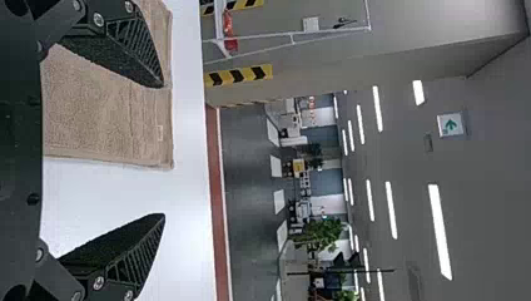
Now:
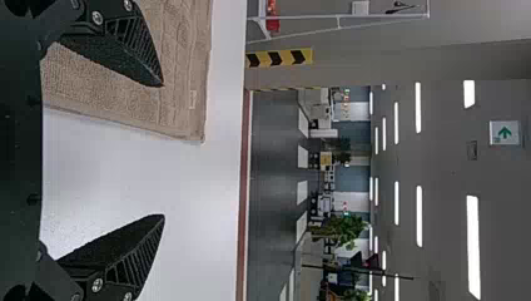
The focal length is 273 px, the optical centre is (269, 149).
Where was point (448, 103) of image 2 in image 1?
[402, 102]
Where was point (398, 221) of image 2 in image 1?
[374, 217]
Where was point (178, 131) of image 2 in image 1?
[150, 161]
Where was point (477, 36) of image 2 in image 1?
[414, 43]
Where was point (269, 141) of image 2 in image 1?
[241, 154]
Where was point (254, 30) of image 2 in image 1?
[214, 51]
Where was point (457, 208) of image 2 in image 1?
[423, 198]
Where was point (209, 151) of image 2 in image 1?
[179, 174]
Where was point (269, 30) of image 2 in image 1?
[229, 50]
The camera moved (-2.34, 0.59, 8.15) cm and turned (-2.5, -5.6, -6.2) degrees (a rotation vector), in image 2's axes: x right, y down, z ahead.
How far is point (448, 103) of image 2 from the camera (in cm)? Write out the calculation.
Same point in image 1: (402, 102)
Lens distortion: small
Corrected for the turn = (402, 102) rotated by (2.5, 5.6, 6.2) degrees = (443, 104)
Parallax in x = 443 − 448 = -5 px, too small to triangulate
Estimated depth ≈ 426.1 cm
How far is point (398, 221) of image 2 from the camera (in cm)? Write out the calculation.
Same point in image 1: (374, 217)
Lens distortion: small
Corrected for the turn = (374, 217) rotated by (2.5, 5.6, 6.2) degrees = (397, 220)
Parallax in x = 397 − 398 = -1 px, too small to triangulate
Estimated depth ≈ 772.5 cm
